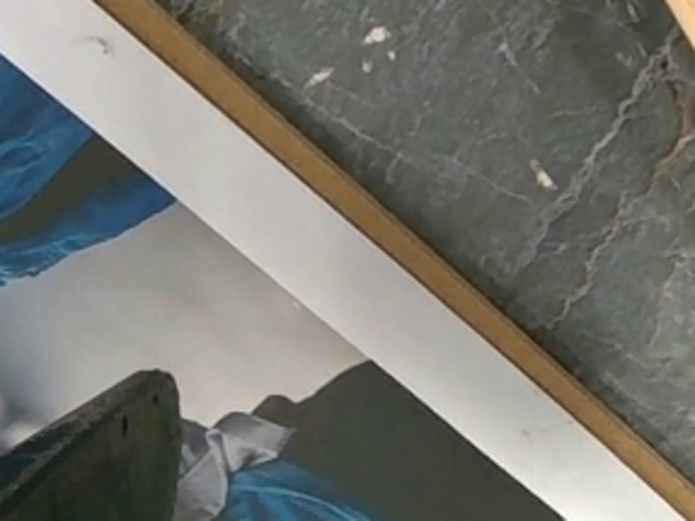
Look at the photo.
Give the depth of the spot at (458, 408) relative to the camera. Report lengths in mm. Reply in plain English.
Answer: The depth of the spot at (458, 408) is 173 mm.
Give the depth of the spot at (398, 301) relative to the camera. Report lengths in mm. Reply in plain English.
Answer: The depth of the spot at (398, 301) is 166 mm.
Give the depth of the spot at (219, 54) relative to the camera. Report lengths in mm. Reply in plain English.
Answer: The depth of the spot at (219, 54) is 156 mm.
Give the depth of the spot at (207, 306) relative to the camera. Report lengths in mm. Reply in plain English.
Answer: The depth of the spot at (207, 306) is 172 mm.
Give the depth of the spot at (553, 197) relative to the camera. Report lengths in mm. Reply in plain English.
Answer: The depth of the spot at (553, 197) is 156 mm.
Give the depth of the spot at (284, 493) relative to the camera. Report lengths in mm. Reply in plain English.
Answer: The depth of the spot at (284, 493) is 188 mm.
